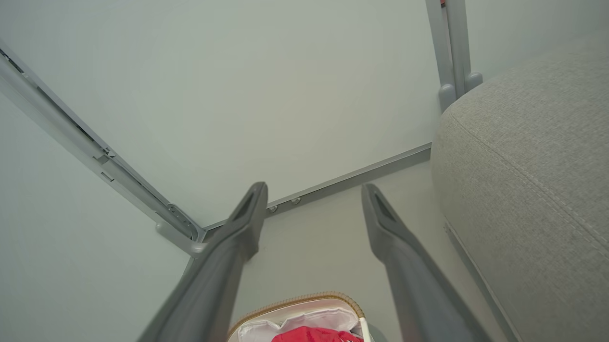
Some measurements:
1. whats closer to the camera the spot at 463,47 or the spot at 557,207
The spot at 557,207.
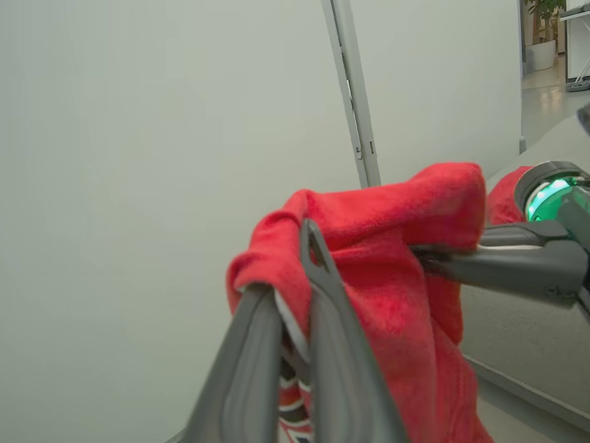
2. whats closer to the camera the spot at 43,220 or the spot at 324,33
The spot at 43,220.
